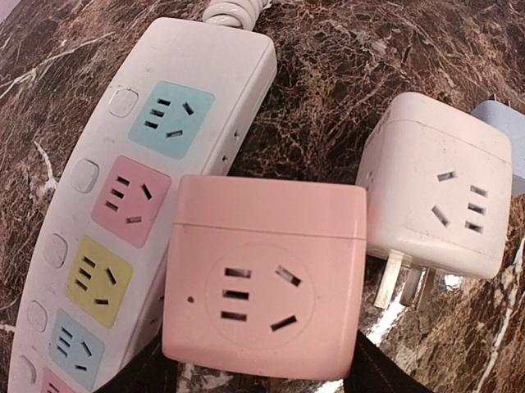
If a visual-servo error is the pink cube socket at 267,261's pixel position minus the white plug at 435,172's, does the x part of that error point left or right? left
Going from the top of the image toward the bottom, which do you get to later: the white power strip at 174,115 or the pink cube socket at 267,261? the pink cube socket
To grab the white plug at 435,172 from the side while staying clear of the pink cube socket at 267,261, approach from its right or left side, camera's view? right
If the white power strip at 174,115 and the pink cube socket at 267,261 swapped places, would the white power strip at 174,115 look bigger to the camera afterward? yes
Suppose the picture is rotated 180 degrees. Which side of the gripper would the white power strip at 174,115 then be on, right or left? right
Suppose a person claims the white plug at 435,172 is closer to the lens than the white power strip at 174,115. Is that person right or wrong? right
